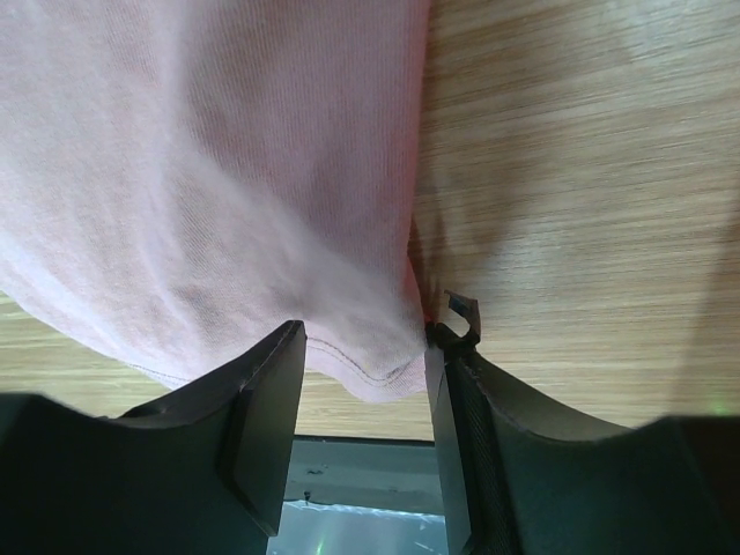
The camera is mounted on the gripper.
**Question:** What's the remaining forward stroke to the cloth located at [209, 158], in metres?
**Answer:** 0.006 metres in the pointing direction.

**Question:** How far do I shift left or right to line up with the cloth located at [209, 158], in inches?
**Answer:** Roughly 1.4 inches to the left.

